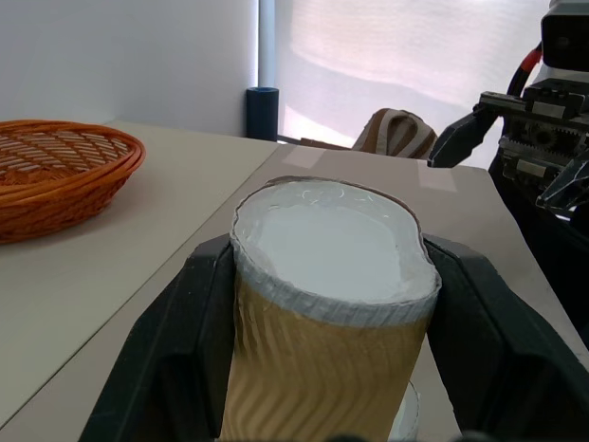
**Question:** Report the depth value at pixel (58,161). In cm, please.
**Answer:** 52.0 centimetres

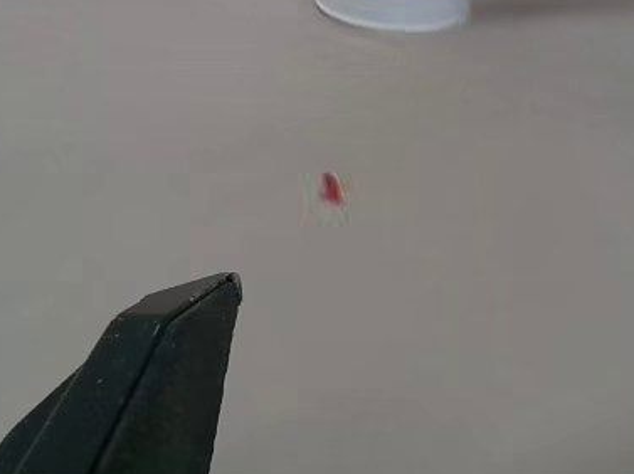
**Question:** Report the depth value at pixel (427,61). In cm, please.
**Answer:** 29.1 centimetres

